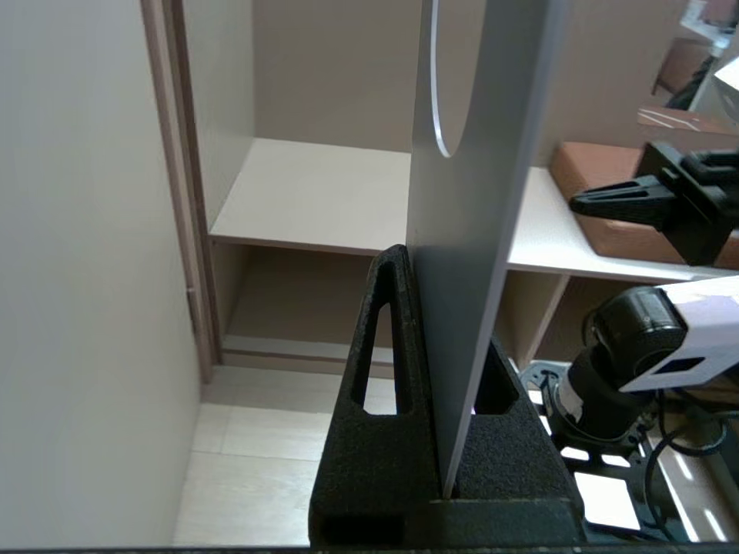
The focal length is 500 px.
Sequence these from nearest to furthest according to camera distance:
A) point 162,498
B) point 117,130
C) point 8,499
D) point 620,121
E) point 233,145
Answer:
point 8,499 < point 117,130 < point 162,498 < point 233,145 < point 620,121

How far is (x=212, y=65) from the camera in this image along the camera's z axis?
3.080ft

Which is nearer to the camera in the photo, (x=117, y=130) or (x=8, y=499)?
(x=8, y=499)

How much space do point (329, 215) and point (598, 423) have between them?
75.3 centimetres

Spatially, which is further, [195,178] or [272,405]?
[272,405]

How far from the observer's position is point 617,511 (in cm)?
51.5

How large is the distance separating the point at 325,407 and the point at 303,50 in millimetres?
876

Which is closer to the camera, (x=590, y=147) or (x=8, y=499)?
(x=8, y=499)

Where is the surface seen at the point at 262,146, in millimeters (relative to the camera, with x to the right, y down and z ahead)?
(-279, -343, 1330)

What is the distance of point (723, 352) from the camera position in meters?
0.46

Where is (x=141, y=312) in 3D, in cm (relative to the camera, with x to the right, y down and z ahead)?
(-34.3, 5.4, 76.1)

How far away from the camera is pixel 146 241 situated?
2.540 ft

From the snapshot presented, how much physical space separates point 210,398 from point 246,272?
376mm

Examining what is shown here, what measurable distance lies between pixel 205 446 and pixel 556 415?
2.610 feet

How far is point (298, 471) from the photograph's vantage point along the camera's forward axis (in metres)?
1.08

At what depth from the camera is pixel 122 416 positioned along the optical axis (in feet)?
2.34

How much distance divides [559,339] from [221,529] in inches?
40.16

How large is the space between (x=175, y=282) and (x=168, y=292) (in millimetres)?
42

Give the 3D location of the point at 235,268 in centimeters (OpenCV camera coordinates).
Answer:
(-33.3, -2.1, 126.6)

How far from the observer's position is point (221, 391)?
3.919ft

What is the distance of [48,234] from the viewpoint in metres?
0.51

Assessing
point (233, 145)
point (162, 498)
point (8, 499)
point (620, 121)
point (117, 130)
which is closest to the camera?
point (8, 499)

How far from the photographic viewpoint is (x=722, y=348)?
0.46m
